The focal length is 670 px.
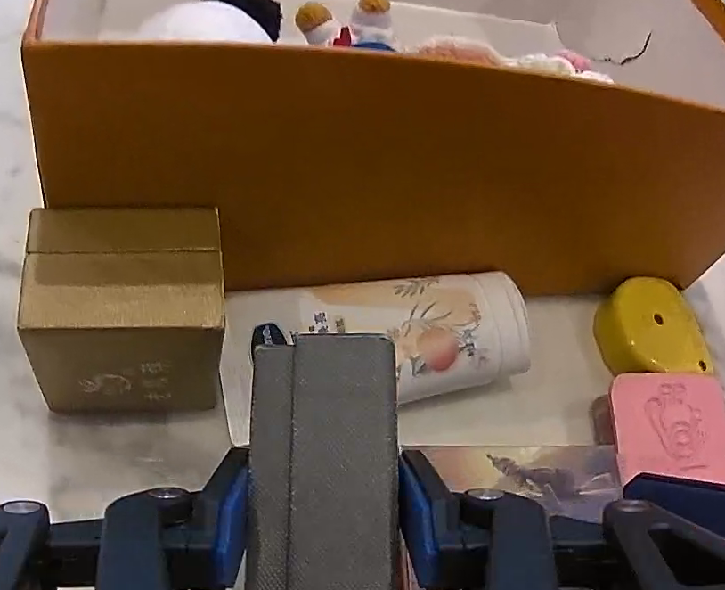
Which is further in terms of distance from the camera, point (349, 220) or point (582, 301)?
point (582, 301)

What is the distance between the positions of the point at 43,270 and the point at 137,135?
4.7 centimetres

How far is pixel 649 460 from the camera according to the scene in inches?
9.20

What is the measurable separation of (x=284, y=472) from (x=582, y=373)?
17.7 centimetres

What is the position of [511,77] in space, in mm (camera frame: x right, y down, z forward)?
(42, -60, 175)

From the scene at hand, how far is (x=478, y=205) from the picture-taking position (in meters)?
0.221

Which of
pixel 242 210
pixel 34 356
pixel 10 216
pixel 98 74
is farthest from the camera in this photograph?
pixel 10 216

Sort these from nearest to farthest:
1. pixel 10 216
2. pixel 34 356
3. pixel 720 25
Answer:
pixel 34 356 < pixel 10 216 < pixel 720 25

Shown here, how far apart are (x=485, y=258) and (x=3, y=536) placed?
202 mm

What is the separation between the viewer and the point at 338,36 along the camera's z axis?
288mm

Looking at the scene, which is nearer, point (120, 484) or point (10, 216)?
point (120, 484)

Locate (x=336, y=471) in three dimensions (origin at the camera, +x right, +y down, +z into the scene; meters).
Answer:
(-0.005, 0.036, 0.133)

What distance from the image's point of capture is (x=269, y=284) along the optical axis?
239mm

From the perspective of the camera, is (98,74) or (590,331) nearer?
(98,74)

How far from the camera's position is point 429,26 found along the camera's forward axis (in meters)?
0.383

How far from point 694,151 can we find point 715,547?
0.577 ft

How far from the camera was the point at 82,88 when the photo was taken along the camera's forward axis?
0.491 ft

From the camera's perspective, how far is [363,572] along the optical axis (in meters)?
0.122

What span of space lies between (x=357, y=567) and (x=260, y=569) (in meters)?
0.019

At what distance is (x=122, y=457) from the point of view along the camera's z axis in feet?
0.676

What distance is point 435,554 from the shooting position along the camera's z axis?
98 millimetres

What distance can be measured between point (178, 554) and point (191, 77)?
0.369 ft

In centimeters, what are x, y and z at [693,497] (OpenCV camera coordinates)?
(10.4, 6.3, 18.4)
